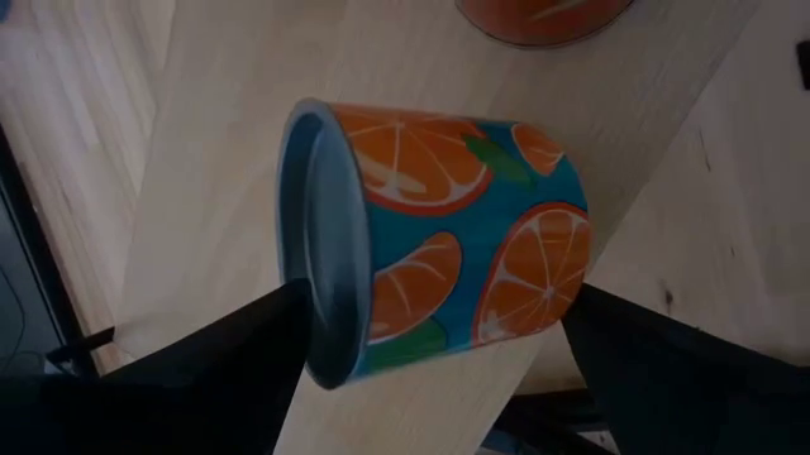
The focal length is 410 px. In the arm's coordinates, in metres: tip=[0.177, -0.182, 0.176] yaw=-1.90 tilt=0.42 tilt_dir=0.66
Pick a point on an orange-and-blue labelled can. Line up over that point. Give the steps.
Orange-and-blue labelled can: at (442, 240)
Going straight down, the gripper lands at: (445, 302)
Error right in the image: about 0.007 m
Error up in the image: about 0.022 m
Image right, in the arm's axes = (cos(yaw), sin(yaw)) = (cos(-1.90), sin(-1.90)) = (-0.323, -0.946)
Image up, in the arm's axes = (-sin(yaw), cos(yaw)) = (0.946, -0.323)
Move = error right * image right + error up * image up = 0.007 * (-0.323, -0.946) + 0.022 * (0.946, -0.323) = (0.019, -0.014) m
Target = tip + move = (0.177, -0.182) + (0.019, -0.014) = (0.196, -0.196) m
Distance to move = sqrt(0.019^2 + (-0.014)^2) = 0.024 m
Already lined up (within 0.02 m)? 0.024 >= 0.02, so no
